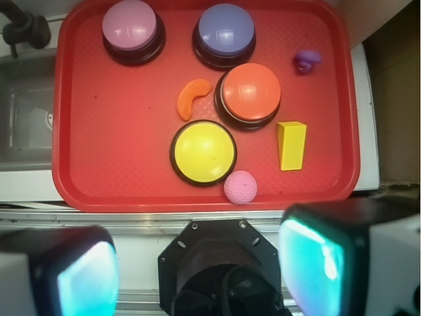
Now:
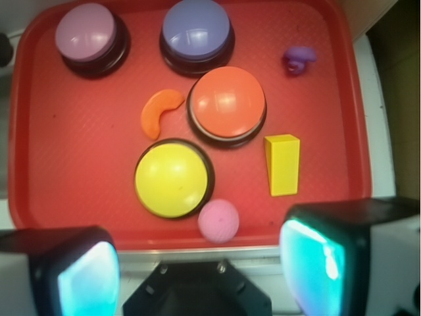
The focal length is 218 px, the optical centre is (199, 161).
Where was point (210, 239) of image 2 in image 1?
[234, 201]
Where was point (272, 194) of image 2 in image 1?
[282, 169]
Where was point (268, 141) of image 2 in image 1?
[280, 125]
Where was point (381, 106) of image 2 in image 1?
[370, 103]
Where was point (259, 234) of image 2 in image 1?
[271, 200]
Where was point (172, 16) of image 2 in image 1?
[206, 18]
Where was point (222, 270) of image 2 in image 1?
[242, 226]
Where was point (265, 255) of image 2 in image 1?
[275, 217]
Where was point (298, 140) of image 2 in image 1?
[305, 126]
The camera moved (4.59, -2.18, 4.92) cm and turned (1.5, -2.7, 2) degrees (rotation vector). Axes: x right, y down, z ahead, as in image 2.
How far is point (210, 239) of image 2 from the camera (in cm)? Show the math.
In image 1: (234, 201)
Lens distortion: small
With the camera's turn undone = (234, 201) rotated by (-1.5, 2.7, -2) degrees = (246, 206)
Parallax in x = 246 - 210 = 36 px
Pixels from centre = 246 - 199 = 47 px
Depth = (focal length × move right - pixels from centre × move ahead) / parallax = (218 × 4.59 - 47 × 4.92) / 36 = (1000.62 - 231.24) / 36 = 769.38 / 36 = 21.4 cm
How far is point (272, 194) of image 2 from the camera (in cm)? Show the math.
In image 1: (282, 169)
Lens distortion: small
With the camera's turn undone = (282, 169) rotated by (-1.5, 2.7, -2) degrees = (294, 172)
Parallax in x = 294 - 272 = 22 px
Pixels from centre = 294 - 199 = 95 px
Depth = (focal length × move right - pixels from centre × move ahead) / parallax = (218 × 4.59 - 95 × 4.92) / 22 = (1000.62 - 467.4) / 22 = 533.22 / 22 = 24.2 cm
